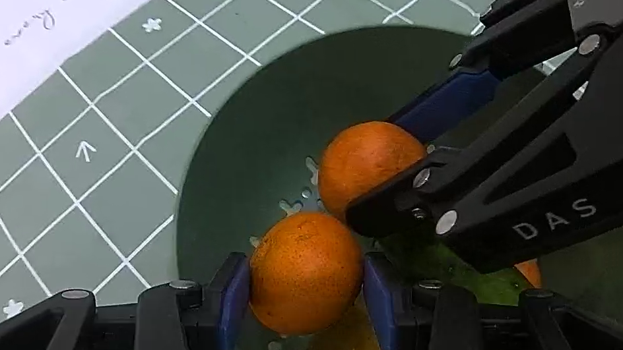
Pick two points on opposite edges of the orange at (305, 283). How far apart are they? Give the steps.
True span ≈ 3.9 cm
Edge pixels: (305, 334), (307, 212)
Apparent span = √((307 - 305)² + (334 - 212)²) = 122 px
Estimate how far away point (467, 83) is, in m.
0.176
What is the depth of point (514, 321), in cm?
9.0
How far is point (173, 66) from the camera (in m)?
0.313
